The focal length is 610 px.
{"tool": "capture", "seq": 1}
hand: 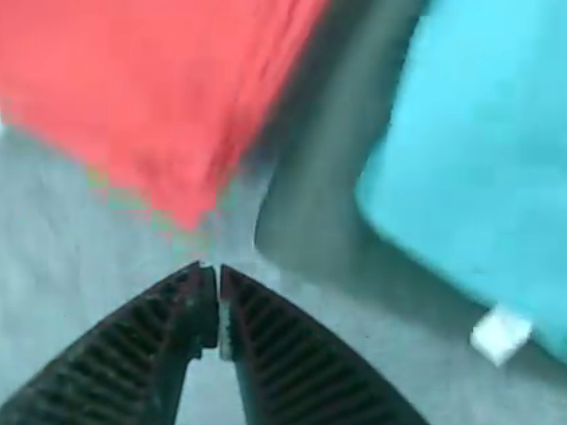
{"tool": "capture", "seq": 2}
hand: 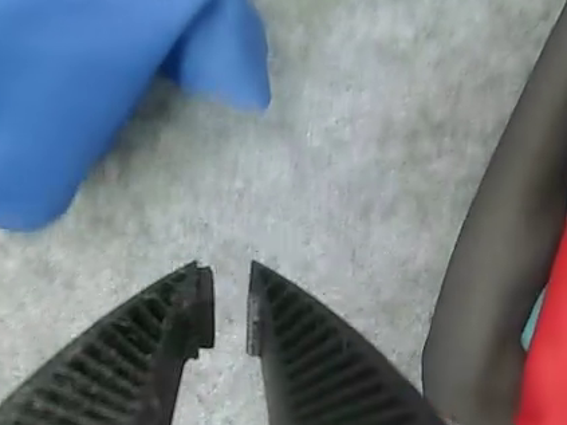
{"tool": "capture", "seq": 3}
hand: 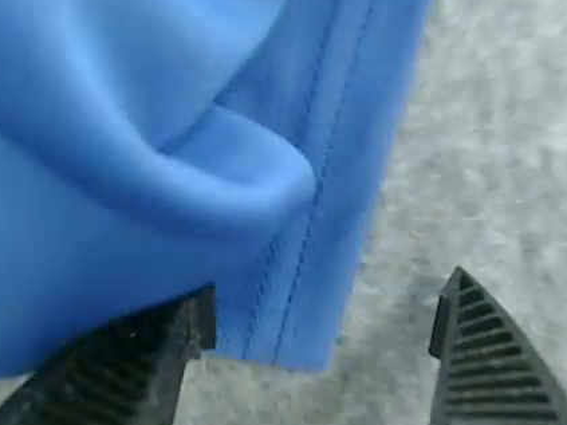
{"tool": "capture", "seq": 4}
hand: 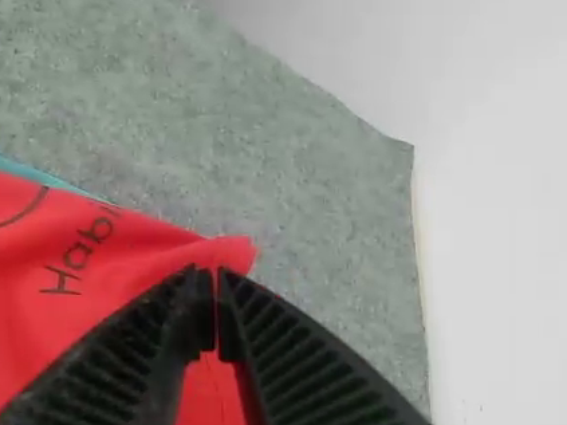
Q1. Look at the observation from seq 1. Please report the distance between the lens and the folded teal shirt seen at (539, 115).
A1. Roughly 18.9 cm from the viewpoint.

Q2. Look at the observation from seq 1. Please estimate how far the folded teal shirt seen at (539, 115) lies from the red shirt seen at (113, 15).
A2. About 13.9 cm, straight-line.

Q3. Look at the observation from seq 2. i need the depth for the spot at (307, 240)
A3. The camera is 19.9 cm from the spot at (307, 240).

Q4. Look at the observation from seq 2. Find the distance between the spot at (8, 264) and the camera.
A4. Approximately 19.6 cm.

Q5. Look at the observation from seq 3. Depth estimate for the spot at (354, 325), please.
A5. Approximately 13.1 cm.

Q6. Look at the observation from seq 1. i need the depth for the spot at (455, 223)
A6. That's 19.3 cm.

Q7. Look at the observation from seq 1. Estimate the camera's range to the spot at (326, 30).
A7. Close to 20.8 cm.

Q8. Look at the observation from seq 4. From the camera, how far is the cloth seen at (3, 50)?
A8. The cloth seen at (3, 50) sits about 32.8 cm away.

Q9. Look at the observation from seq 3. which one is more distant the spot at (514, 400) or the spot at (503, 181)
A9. The spot at (503, 181) is farther.

